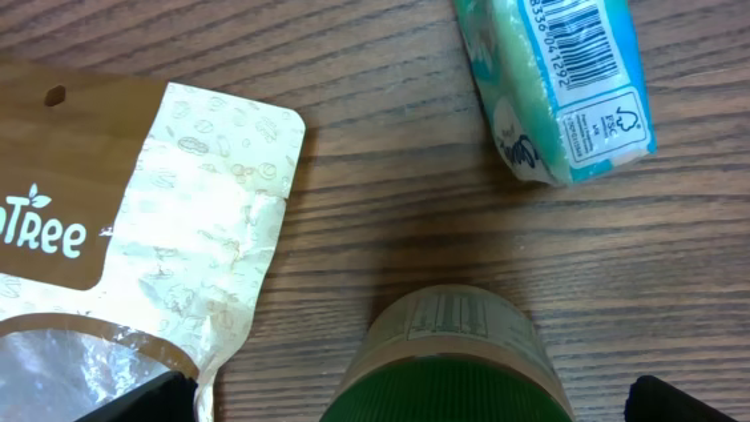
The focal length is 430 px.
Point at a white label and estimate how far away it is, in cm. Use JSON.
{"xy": [604, 124], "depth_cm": 9.0}
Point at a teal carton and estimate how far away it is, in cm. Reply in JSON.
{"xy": [551, 47], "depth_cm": 9.0}
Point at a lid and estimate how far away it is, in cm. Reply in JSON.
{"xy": [444, 417], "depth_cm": 7.5}
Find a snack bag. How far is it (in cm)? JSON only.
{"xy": [149, 161], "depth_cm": 12.8}
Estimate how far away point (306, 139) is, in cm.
15.0
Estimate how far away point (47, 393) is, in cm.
12.9
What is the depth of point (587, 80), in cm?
9.1
